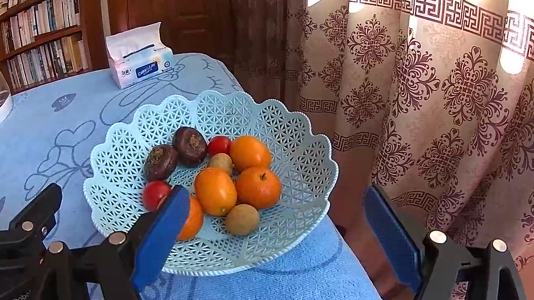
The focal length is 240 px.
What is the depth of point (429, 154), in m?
0.41
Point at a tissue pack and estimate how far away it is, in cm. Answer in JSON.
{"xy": [138, 55], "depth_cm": 41.3}
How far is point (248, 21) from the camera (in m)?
1.02
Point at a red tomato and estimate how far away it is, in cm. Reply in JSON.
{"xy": [155, 190], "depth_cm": 18.5}
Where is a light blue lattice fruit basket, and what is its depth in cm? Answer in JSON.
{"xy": [302, 164], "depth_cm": 23.0}
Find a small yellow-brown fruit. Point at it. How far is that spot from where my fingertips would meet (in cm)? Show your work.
Where the fingertips would meet: pixel (277, 189), depth ≈ 12.9 cm
Small yellow-brown fruit: pixel (243, 219), depth ≈ 17.8 cm
Forward = object depth - fingertip depth = 17.8 - 12.9 = 4.9 cm
Right of the fingertips ≈ -2.6 cm
Down from the fingertips ≈ 3.9 cm
Distance = √(forward² + right² + down²) = √(4.9² + (-2.6)² + 3.9²) = 6.8 cm
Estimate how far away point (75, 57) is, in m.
0.97
